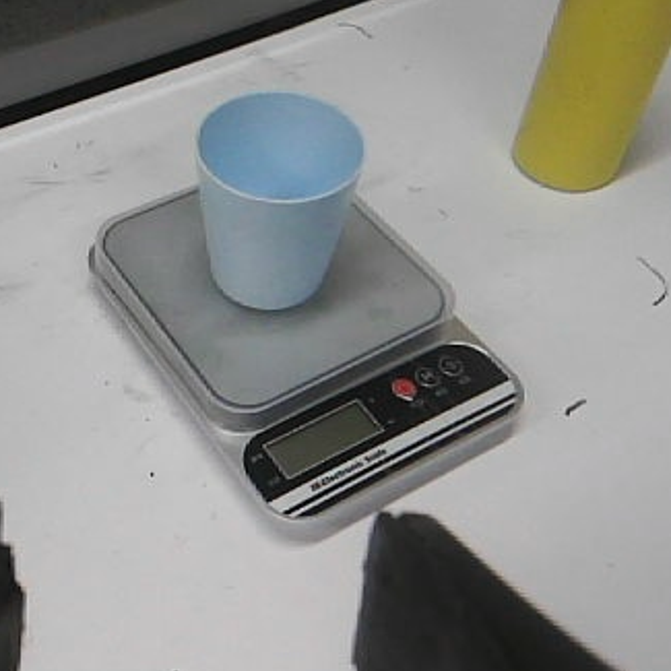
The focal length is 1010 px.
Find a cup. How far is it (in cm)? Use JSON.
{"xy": [277, 151], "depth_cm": 48.4}
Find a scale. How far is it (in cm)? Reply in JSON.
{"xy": [337, 399], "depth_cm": 47.8}
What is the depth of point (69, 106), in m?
0.656
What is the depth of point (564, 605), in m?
0.437
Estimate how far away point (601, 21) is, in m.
0.529
